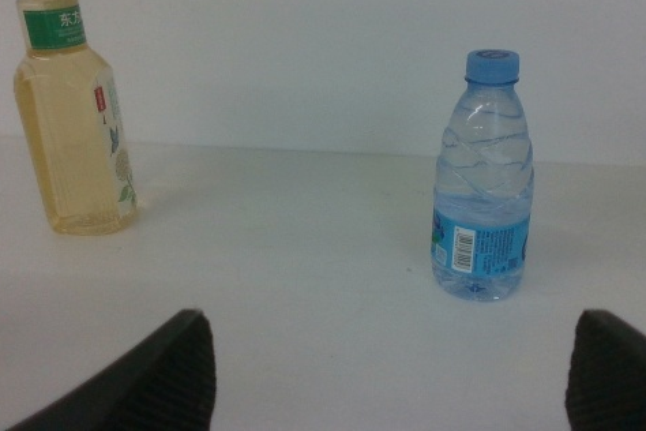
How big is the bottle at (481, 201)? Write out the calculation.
True span ~ 16.2 cm
Opposite edges: (472, 298), (497, 51)
Span in the image = sqrt((497 - 472)**2 + (298 - 51)**2) = 248 px
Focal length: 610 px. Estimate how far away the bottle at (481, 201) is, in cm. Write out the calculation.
Depth = focal length * true span / span in the image = 610 * 16.2 / 248 = 39.8 cm
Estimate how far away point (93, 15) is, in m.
0.621
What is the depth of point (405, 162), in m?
0.643
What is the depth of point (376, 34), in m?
0.597
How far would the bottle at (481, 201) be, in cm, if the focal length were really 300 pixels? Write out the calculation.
Depth = focal length * true span / span in the image = 300 * 16.2 / 248 = 19.6 cm
